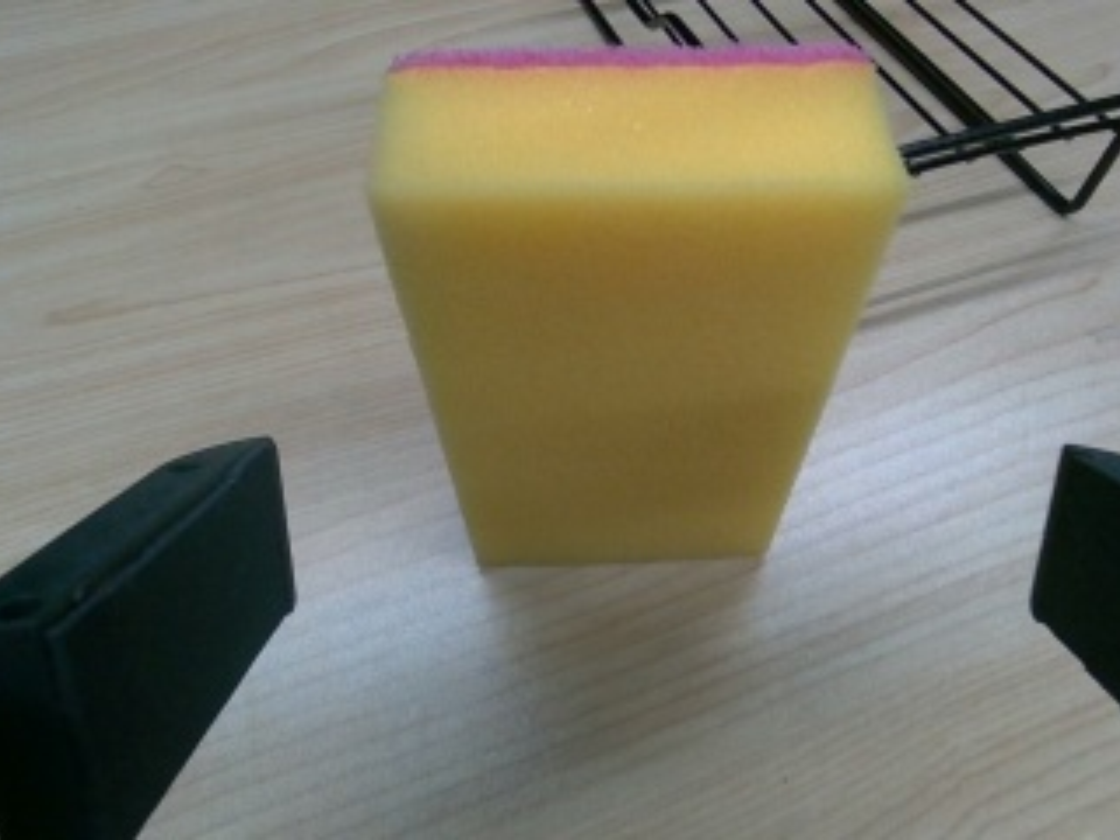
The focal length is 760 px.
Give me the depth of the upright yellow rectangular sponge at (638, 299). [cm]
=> 11.0 cm.
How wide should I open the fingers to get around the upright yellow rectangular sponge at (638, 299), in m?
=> 0.067 m.
